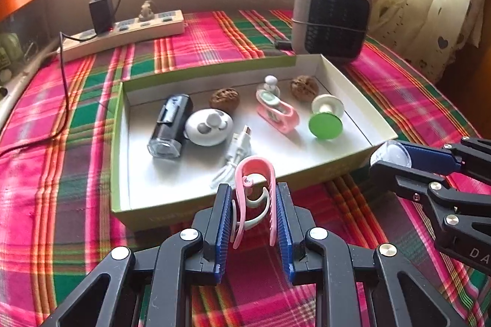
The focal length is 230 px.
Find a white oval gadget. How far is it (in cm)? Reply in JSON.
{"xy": [209, 127], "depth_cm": 19.2}
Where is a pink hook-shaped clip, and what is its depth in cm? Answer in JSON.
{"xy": [254, 164], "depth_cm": 12.3}
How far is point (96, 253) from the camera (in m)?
0.13
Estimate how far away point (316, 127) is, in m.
0.21
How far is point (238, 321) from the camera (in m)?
0.11
